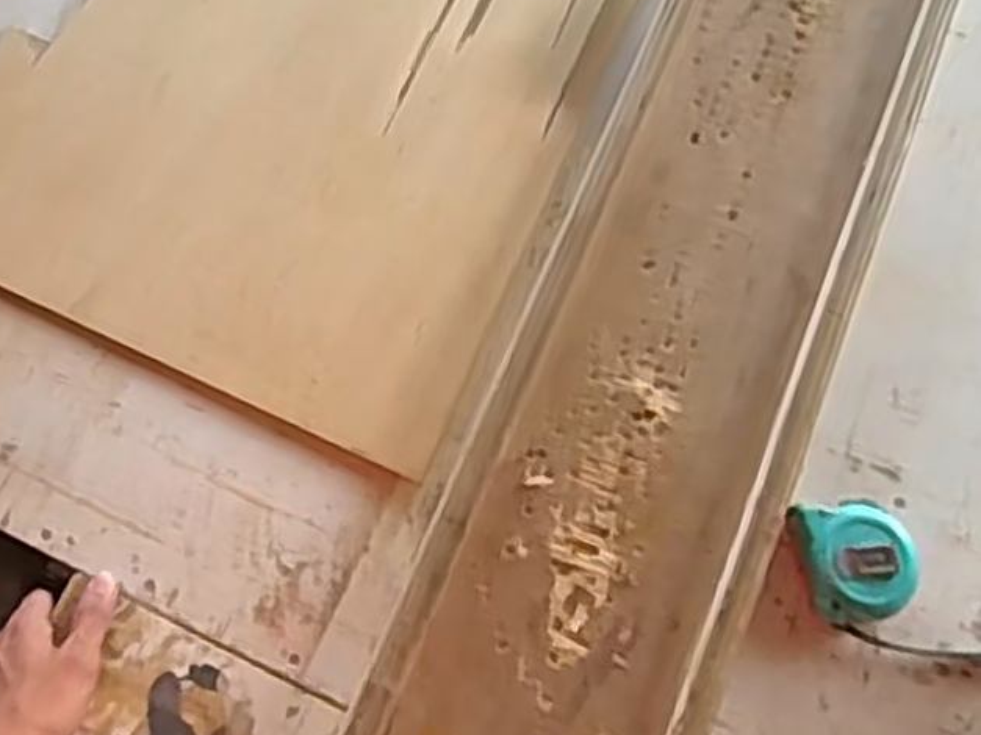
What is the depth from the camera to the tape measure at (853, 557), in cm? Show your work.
Edges: (801, 564), (919, 564)
Real span across the view: about 6.9 cm
Span in pixels = 919 - 801 = 118 px
Focal length: about 1090 px
Distance = focal length * real span / span in pixels = 1090 * 6.9 / 118 = 63.7 cm
